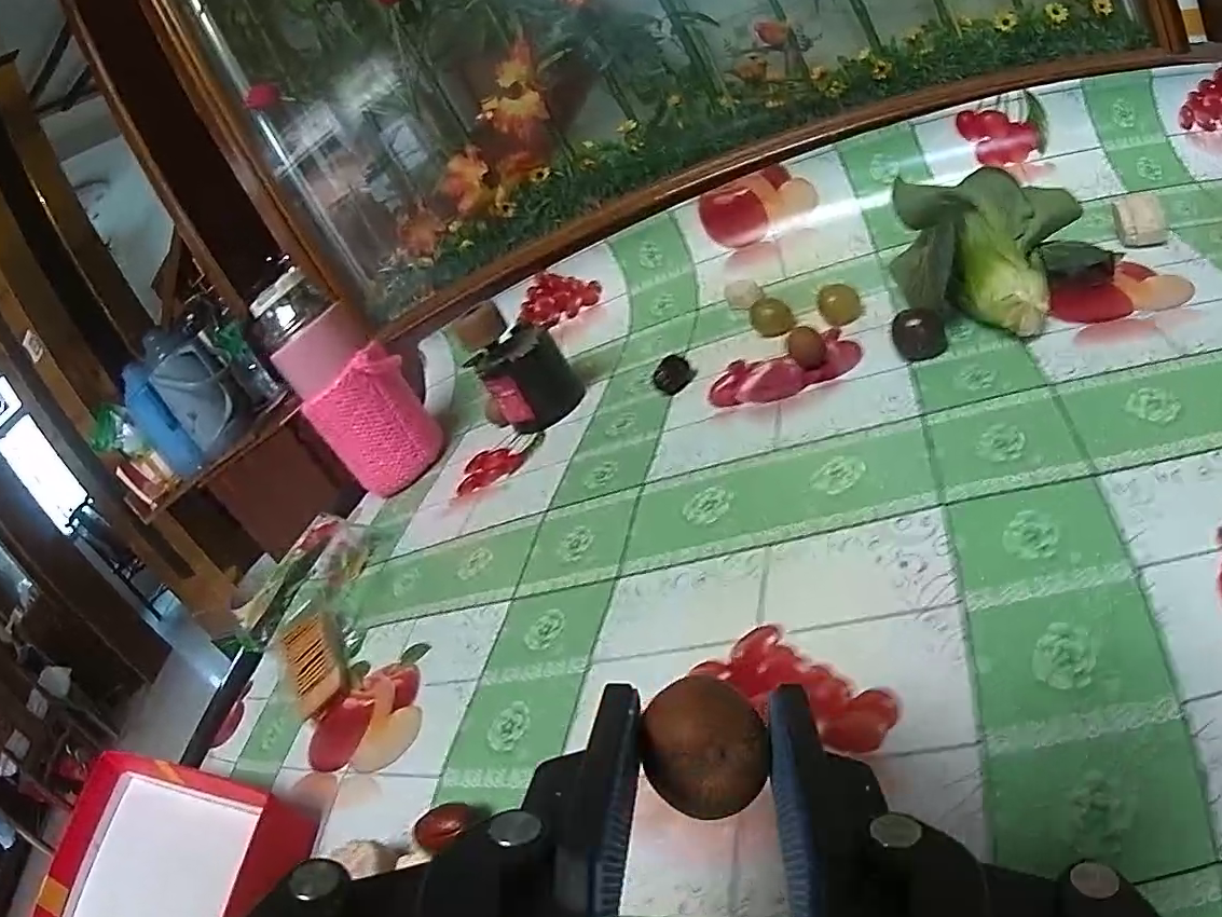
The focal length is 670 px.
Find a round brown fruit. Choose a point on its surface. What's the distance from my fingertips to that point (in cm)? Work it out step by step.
Where the fingertips would meet: pixel (704, 722), depth ≈ 12.9 cm
Round brown fruit: pixel (703, 735), depth ≈ 11.0 cm
Forward = object depth − fingertip depth = 11.0 − 12.9 = -1.9 cm
Right of the fingertips ≈ 0.0 cm
Down from the fingertips ≈ -0.3 cm
Distance = √(forward² + right² + down²) = √((-1.9)² + 0.0² + (-0.3)²) = 1.9 cm
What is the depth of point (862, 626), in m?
0.206
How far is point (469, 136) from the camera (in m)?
1.041
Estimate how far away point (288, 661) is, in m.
0.328
